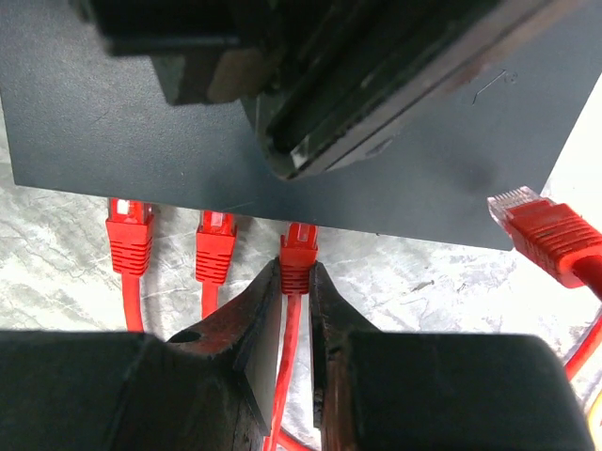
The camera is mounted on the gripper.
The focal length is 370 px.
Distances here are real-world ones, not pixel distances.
So how far is the spot at pixel x=248, y=400 from the spot at pixel x=57, y=135? Tell me briefly.

They're about 9.2cm apart.

How far does the camera sit from the spot at pixel x=57, y=135? Tell me briefly.

About 10.6cm.

Is the spot at pixel x=164, y=208 further away from the camera than the spot at pixel x=49, y=139? Yes or no?

Yes

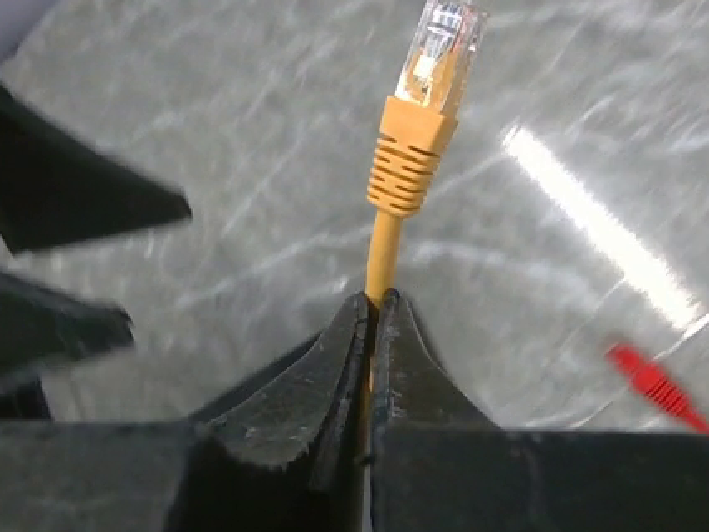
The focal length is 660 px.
So how far is the spot at pixel x=618, y=118 from the spot at pixel x=215, y=193? Tell me briefly.

They're about 24.5cm apart.

How far does the camera sit from the spot at pixel x=558, y=522? Tell me briefly.

About 3.1cm.

Is the spot at pixel x=196, y=221 further away from the camera than the spot at pixel x=618, y=118? Yes or no?

Yes

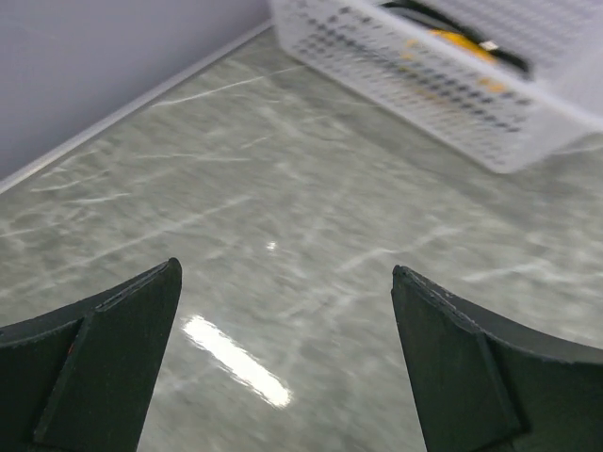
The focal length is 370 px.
So how far is the spot at pixel x=465, y=76 from the spot at pixel x=106, y=237? Tell me briefly.

They're about 29.3cm apart.

How far does the camera sit from the spot at pixel x=142, y=222? Tell me briefly.

About 27.4cm.

Is the spot at pixel x=508, y=73 further away from the camera than the spot at pixel x=439, y=331? Yes or no?

Yes

